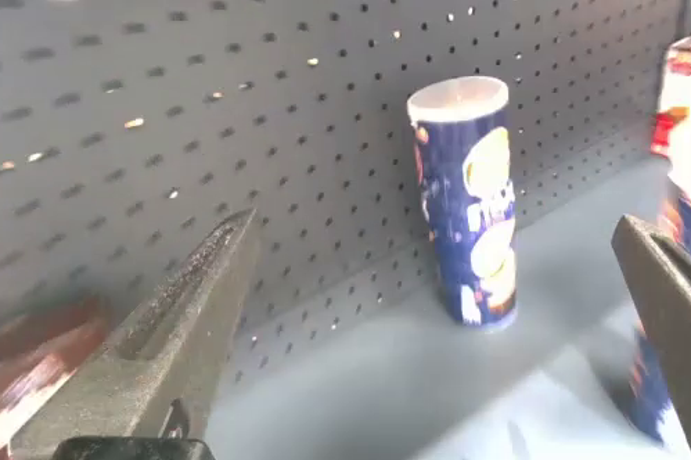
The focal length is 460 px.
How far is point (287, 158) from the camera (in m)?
0.341
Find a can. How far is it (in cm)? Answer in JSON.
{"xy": [459, 107], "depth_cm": 30.0}
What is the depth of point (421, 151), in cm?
32.5
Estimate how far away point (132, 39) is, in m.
0.257
